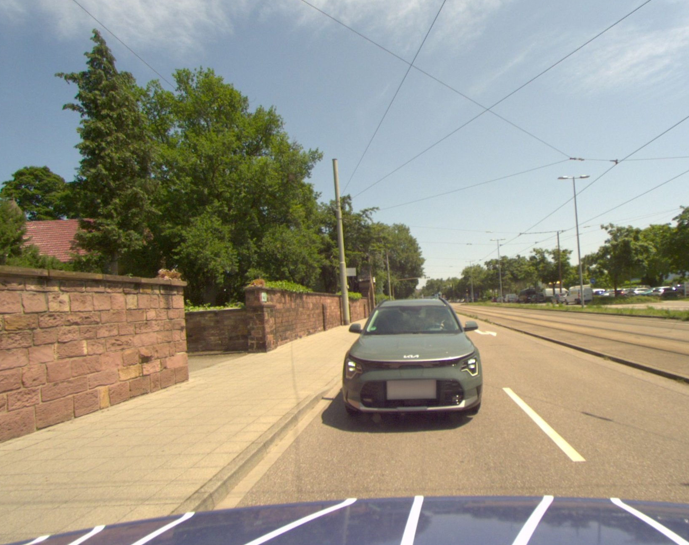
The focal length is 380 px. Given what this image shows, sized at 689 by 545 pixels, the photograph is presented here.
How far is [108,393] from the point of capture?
634cm

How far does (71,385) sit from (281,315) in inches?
348

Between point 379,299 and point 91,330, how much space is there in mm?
38432

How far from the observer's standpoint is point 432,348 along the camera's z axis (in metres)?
5.00

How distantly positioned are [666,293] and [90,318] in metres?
49.3

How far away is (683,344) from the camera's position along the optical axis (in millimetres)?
8999

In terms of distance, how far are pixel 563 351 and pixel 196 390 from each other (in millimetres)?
9588

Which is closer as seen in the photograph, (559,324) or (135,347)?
(135,347)

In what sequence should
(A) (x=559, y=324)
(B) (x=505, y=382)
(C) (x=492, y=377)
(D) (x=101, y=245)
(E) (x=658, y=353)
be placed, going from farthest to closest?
(A) (x=559, y=324) > (D) (x=101, y=245) > (E) (x=658, y=353) > (C) (x=492, y=377) > (B) (x=505, y=382)

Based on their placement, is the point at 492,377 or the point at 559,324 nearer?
the point at 492,377

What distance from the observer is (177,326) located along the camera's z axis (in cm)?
809

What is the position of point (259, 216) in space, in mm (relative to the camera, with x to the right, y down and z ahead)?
(-6967, -4780, 36499)

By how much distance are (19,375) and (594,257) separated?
48.9 m

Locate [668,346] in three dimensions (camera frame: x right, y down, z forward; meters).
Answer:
(8.90, 1.99, 8.86)

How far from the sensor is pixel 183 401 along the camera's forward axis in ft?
23.0

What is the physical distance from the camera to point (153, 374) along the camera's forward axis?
7269 mm

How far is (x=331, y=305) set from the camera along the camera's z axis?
2205 cm

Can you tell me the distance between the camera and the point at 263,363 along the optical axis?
11286mm

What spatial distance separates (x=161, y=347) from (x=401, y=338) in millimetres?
4300

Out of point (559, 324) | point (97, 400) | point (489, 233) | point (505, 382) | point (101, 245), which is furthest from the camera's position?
point (489, 233)

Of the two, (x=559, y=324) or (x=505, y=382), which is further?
(x=559, y=324)

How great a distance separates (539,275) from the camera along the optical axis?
58328mm

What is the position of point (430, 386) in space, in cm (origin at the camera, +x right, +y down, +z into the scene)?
(100, 130, 416)
